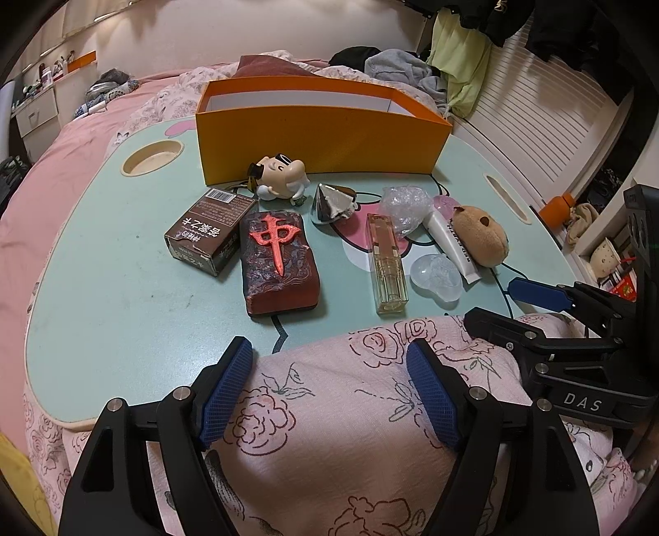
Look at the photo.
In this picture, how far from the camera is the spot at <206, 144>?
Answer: 15.6 cm
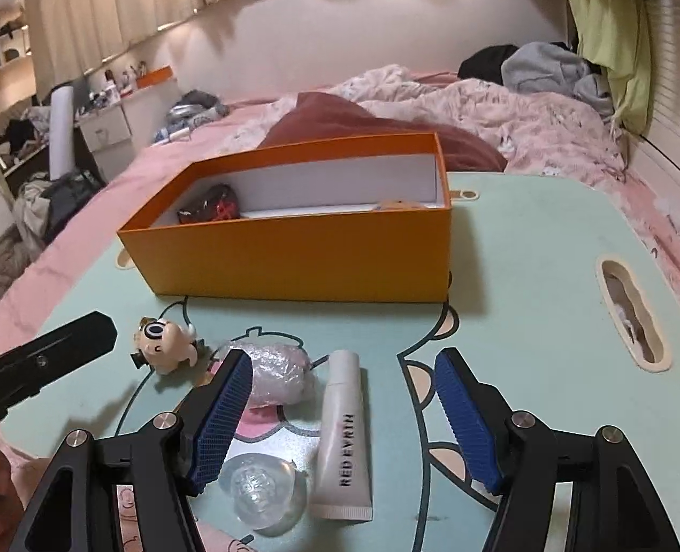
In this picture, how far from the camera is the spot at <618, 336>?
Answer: 14.8 cm
